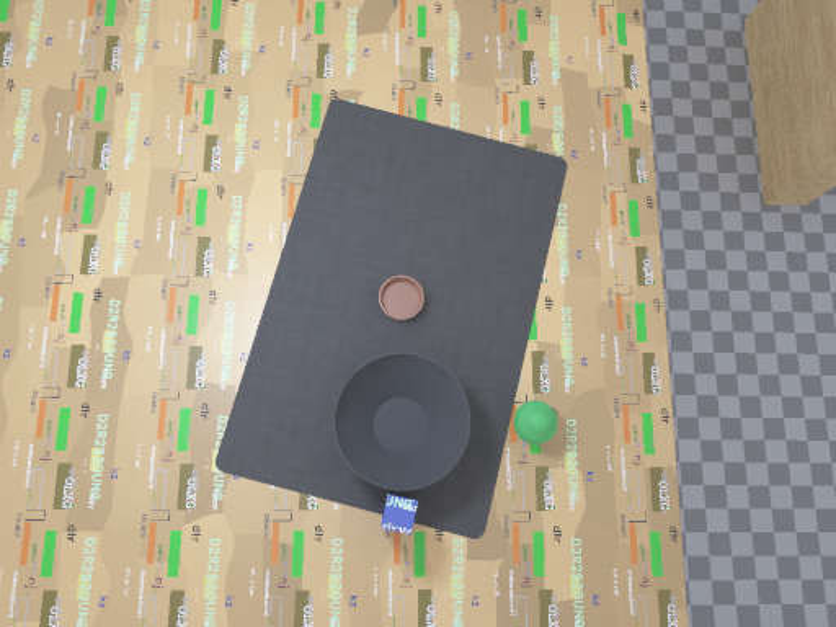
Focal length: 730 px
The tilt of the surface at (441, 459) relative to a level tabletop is 57°.
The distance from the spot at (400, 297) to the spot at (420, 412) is 16.8 cm.
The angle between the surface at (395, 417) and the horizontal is 0°.
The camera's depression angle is 77°.
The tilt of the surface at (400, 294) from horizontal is 0°.
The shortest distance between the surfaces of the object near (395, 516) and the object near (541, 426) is 16.5 cm.
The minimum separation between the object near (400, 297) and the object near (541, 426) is 19.5 cm.
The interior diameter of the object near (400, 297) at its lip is 6.0 cm.
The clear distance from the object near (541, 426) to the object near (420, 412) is 7.5 cm.
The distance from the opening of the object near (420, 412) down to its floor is 7.2 cm.
